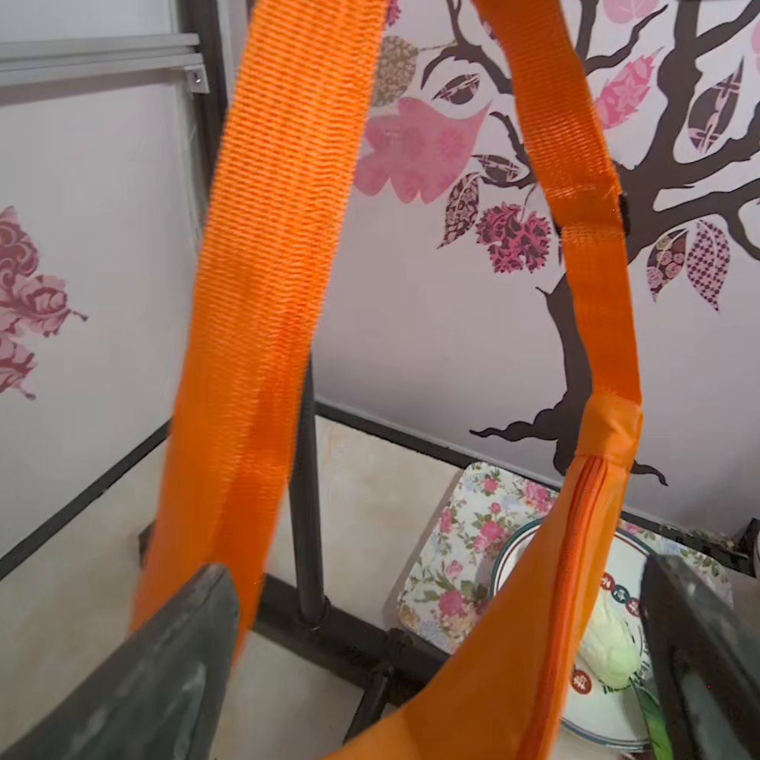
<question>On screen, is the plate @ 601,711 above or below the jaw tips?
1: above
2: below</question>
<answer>2: below</answer>
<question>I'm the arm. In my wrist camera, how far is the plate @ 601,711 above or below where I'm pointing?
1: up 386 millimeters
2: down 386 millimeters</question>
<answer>2: down 386 millimeters</answer>
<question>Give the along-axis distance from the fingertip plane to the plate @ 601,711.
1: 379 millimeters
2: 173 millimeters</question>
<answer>2: 173 millimeters</answer>
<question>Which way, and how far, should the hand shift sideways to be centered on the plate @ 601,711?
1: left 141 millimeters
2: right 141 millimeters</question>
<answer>2: right 141 millimeters</answer>
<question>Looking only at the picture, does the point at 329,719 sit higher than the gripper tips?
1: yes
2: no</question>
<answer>2: no</answer>
